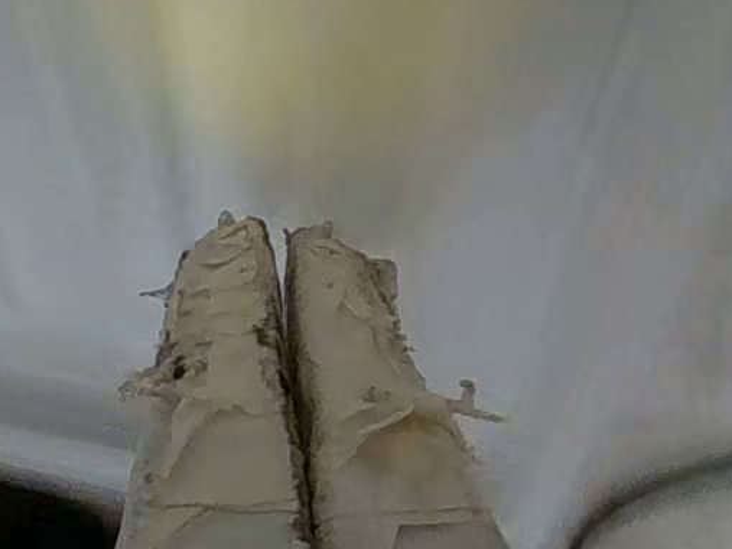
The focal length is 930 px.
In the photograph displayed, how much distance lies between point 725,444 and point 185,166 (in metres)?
0.17

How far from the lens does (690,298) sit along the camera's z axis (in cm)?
23.9

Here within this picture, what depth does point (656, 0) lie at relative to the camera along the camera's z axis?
0.18 metres

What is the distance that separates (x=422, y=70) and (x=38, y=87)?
0.09 metres

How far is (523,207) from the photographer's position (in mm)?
223

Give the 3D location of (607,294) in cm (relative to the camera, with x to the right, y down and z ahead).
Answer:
(5.7, 0.5, 24.2)

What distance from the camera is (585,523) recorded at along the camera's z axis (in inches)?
13.54

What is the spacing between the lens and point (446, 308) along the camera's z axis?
10.18 inches

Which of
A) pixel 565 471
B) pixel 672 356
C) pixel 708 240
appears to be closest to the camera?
pixel 708 240

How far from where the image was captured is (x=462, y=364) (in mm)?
278

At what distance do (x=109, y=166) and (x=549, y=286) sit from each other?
4.60 inches

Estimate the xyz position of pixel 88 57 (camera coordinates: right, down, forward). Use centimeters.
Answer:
(-6.5, -5.0, 20.9)

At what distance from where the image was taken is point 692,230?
220mm

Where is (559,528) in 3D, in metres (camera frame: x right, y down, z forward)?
(0.067, 0.092, 0.350)

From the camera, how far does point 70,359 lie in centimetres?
32.0

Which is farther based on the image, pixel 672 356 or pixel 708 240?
pixel 672 356

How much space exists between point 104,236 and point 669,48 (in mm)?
154

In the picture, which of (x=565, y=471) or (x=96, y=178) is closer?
(x=96, y=178)

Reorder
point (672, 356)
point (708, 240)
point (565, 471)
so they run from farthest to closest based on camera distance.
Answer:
point (565, 471) → point (672, 356) → point (708, 240)

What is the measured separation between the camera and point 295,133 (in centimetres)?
21.9

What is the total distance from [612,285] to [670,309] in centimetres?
1.6

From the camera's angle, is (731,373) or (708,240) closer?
(708,240)

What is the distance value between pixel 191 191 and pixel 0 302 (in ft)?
0.33
